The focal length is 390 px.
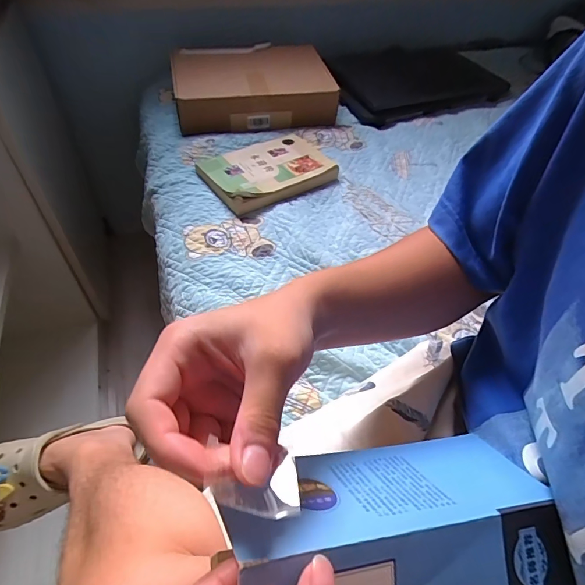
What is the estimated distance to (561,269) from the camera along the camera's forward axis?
0.844 feet

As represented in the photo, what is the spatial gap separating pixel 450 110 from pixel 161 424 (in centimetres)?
110.1

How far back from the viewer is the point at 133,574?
0.254m

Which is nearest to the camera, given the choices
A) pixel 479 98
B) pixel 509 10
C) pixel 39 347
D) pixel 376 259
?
pixel 376 259

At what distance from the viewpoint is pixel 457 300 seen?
342 mm

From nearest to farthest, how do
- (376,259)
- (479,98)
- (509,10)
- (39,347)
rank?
(376,259), (39,347), (479,98), (509,10)

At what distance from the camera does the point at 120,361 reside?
106.8cm

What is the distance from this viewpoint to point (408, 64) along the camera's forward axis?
3.906ft

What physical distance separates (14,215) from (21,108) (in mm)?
533

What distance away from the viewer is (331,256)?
64.5 cm

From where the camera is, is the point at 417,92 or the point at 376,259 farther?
the point at 417,92

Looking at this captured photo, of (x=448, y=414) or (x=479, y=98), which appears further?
(x=479, y=98)

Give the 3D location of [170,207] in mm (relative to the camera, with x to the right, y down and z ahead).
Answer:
(-223, -155, 720)

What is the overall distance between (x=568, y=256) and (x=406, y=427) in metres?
0.177

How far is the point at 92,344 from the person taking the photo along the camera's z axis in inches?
40.04

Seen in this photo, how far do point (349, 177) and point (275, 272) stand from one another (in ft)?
1.017

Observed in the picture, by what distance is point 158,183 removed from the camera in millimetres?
777

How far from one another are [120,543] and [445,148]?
0.934m

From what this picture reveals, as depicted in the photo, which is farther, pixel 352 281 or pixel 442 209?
pixel 442 209

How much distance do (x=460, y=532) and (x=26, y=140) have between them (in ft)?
4.897

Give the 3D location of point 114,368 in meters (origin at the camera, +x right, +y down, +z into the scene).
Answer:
(-0.484, 0.208, 1.054)

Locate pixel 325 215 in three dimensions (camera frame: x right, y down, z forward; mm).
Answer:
(61, -142, 732)

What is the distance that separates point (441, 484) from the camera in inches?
9.89
